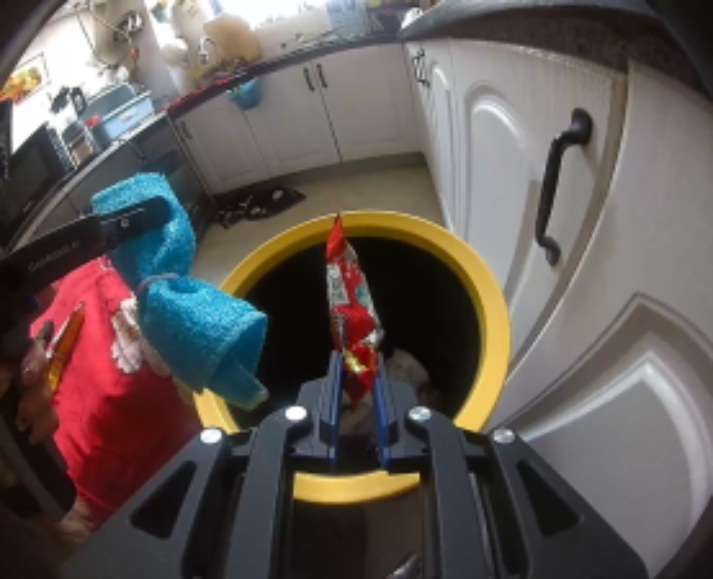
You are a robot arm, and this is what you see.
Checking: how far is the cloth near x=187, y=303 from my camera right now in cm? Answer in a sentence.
The cloth near x=187, y=303 sits about 11.1 centimeters away.
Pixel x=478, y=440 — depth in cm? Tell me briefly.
7.0 centimeters from the camera.
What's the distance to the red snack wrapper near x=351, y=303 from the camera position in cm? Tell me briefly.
14.0 centimeters from the camera.
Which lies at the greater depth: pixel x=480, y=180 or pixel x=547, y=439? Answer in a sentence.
It's pixel x=480, y=180.
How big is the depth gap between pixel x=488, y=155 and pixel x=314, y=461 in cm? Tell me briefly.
By about 23.5 centimeters.
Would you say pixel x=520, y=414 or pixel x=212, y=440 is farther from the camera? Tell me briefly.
Farther: pixel x=520, y=414
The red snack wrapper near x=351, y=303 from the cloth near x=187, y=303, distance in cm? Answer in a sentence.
They're about 8.2 centimeters apart.
